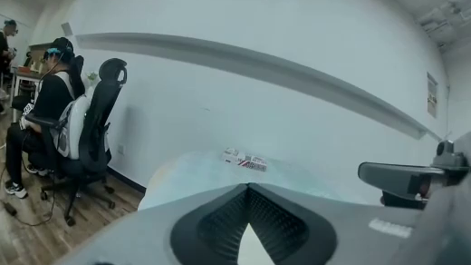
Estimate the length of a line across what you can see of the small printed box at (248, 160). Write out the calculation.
Physical size ~ 25.2 cm
Edges: (223, 153), (267, 166)
Apparent size = sqrt((267 - 223)**2 + (166 - 153)**2) = 46 px
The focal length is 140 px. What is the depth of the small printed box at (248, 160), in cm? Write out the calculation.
Distance from the camera = focal length * physical size / apparent size = 140 * 25.2 / 46 = 76.7 cm
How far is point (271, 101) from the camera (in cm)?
105.9
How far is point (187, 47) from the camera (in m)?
1.083
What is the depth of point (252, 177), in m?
0.611
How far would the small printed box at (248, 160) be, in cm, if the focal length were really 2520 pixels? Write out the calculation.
Distance from the camera = focal length * physical size / apparent size = 2520 * 25.2 / 46 = 1380.5 cm
